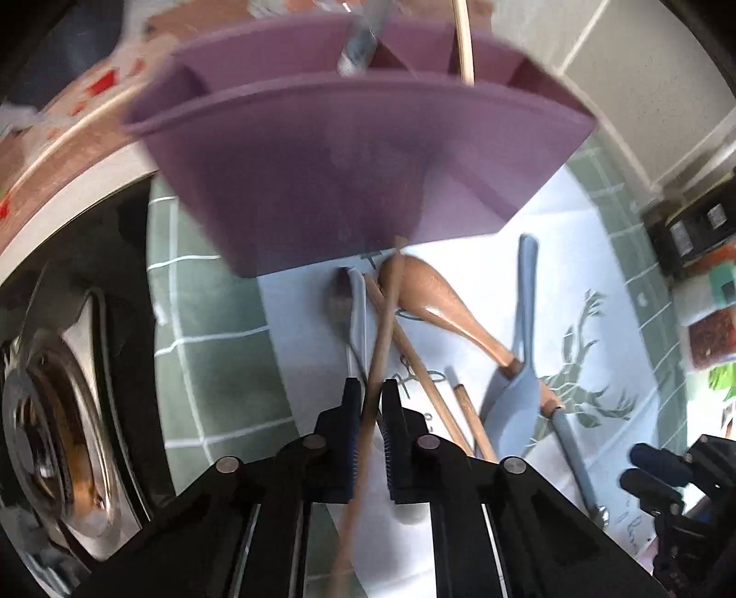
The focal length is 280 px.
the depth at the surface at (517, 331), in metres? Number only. 0.156
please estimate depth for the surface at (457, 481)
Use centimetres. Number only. 6.0
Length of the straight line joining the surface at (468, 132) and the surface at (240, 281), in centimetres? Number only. 12.9
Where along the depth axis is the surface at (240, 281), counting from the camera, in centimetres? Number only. 14.1
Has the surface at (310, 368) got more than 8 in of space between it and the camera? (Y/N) N
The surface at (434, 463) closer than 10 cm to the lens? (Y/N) Y
